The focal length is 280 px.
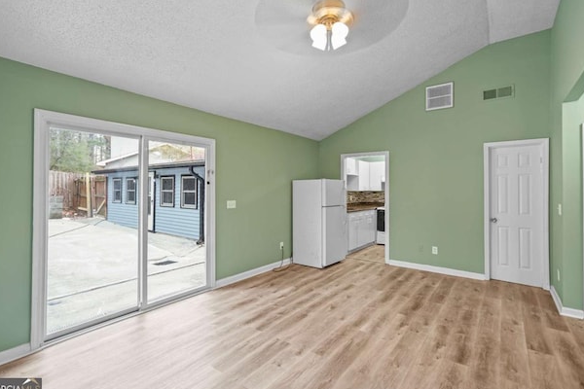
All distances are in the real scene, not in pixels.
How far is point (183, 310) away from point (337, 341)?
5.87ft

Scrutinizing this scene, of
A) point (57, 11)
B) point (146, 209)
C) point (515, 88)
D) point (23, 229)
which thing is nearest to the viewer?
point (57, 11)

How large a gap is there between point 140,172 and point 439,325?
364cm

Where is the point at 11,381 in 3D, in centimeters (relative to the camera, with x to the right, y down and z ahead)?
(-204, 136, 206)

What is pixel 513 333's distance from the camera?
2.75 metres

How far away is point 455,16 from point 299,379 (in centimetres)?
411

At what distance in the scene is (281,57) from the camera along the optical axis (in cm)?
323

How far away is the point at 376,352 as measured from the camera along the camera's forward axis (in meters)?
2.43

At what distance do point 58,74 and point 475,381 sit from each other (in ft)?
14.1

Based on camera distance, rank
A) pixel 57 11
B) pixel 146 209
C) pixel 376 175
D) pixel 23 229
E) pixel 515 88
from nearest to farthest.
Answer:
pixel 57 11, pixel 23 229, pixel 146 209, pixel 515 88, pixel 376 175

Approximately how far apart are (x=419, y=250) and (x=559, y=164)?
2258mm

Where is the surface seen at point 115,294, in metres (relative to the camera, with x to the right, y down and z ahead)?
(-2.00, 1.13, 3.20)

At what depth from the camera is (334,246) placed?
17.1 feet

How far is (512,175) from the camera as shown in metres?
4.18

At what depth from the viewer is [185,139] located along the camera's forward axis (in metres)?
3.64

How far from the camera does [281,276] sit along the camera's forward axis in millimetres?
4563

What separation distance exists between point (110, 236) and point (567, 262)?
16.5 feet

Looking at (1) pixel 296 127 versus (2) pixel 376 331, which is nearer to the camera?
(2) pixel 376 331

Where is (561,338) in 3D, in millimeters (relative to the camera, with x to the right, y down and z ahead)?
(2480, 1331, 2627)

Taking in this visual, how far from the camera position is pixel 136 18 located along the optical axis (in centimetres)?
225

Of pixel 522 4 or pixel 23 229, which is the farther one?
pixel 522 4

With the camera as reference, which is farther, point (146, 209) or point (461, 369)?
point (146, 209)

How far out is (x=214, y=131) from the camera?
400 centimetres
